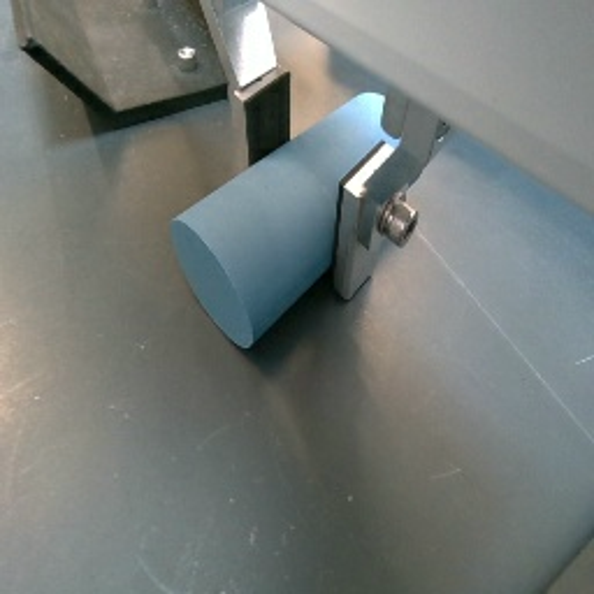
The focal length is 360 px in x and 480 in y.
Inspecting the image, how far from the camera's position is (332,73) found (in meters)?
0.23

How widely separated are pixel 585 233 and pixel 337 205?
0.428ft

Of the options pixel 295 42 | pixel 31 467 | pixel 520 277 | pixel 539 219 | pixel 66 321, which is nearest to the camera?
pixel 31 467

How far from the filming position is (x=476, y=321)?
13.7 cm

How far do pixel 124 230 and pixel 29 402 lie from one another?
0.06m

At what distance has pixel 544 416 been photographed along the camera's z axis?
119mm

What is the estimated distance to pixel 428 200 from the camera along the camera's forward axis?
0.561ft

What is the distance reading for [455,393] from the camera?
0.12 meters

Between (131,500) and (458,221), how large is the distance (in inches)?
6.03

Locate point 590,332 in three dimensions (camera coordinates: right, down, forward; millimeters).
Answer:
(115, 10, 138)

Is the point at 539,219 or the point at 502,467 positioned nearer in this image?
the point at 502,467

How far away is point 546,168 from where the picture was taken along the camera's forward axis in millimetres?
60

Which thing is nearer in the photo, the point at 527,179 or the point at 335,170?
the point at 335,170

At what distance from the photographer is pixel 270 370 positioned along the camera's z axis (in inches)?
4.72

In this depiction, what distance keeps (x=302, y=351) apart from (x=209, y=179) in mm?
81

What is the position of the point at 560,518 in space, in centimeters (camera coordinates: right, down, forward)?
(7.7, 4.8, 10.3)

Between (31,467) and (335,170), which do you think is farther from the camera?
(335,170)

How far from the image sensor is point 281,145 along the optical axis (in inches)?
6.08

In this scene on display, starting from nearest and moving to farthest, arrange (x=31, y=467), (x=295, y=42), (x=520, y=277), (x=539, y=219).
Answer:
(x=31, y=467) → (x=520, y=277) → (x=539, y=219) → (x=295, y=42)

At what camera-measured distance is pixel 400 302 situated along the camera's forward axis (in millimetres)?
138

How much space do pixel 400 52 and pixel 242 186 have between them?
0.07m

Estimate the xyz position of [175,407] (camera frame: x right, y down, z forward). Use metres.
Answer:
(-0.035, 0.026, 0.111)

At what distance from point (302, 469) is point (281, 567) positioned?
0.02 metres
